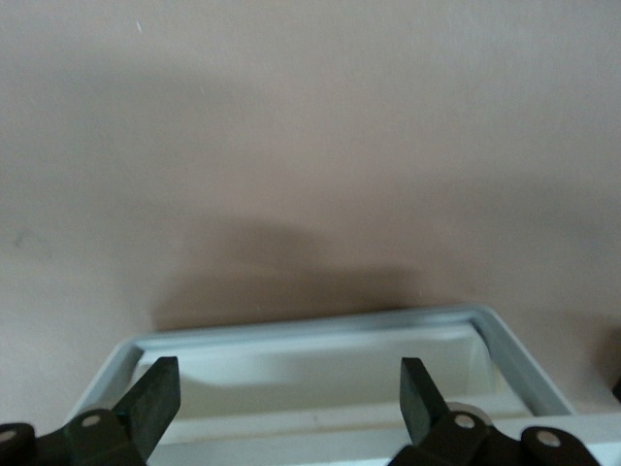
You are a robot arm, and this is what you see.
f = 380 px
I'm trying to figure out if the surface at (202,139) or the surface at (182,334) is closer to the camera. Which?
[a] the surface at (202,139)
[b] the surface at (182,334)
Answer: a
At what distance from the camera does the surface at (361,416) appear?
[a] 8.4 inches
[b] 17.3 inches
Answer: a
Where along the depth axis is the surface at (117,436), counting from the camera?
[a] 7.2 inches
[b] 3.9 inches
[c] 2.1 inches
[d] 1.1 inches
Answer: b
